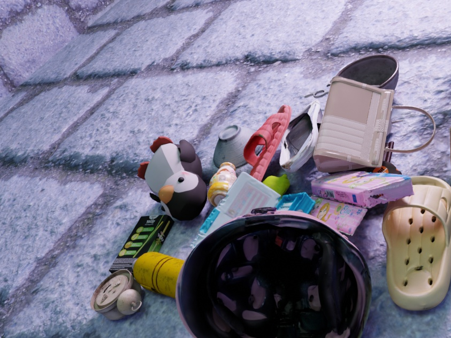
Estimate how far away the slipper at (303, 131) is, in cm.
100.8
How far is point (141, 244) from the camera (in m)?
1.022
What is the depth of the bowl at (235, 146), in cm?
115.0
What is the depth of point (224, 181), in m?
1.004
